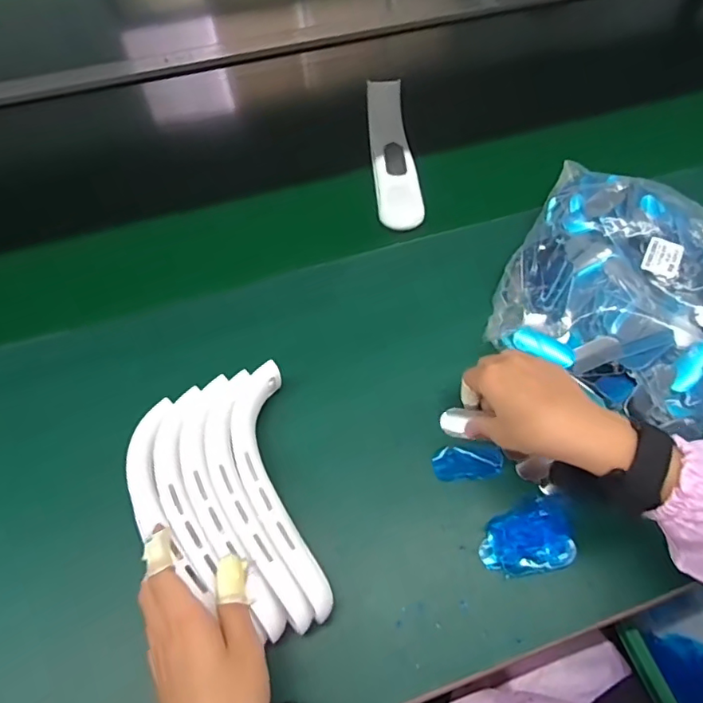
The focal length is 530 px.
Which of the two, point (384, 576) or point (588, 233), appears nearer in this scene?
point (384, 576)

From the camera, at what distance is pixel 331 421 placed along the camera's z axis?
47.0cm

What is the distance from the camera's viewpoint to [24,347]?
0.529 meters

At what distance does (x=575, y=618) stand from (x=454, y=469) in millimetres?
137

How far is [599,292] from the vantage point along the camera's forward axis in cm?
47.6

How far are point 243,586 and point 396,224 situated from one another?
1.273 ft

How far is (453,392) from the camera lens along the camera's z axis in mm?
474

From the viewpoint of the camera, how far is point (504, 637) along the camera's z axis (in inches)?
15.26

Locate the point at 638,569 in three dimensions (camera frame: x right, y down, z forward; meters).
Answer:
(0.217, 0.164, 0.397)

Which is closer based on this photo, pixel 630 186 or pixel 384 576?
pixel 384 576

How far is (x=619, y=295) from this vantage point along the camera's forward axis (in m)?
0.471

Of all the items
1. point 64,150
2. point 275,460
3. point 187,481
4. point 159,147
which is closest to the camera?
point 187,481

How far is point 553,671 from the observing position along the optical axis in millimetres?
498

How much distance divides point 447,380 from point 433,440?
0.183 ft

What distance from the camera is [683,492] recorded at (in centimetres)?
33.1

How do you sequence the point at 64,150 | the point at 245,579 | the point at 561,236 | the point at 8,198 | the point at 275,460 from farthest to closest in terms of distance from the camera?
the point at 64,150 → the point at 8,198 → the point at 561,236 → the point at 275,460 → the point at 245,579

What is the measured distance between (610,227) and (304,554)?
1.342 feet

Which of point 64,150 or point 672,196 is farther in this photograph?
point 64,150

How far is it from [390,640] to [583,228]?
395 millimetres

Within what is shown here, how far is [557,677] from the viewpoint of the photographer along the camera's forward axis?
491mm

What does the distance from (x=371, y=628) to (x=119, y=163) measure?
184.4 cm

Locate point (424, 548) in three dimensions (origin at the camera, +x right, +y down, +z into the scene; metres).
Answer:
(0.058, 0.155, 0.422)

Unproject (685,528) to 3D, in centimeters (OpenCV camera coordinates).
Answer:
(21.6, 11.4, 33.6)
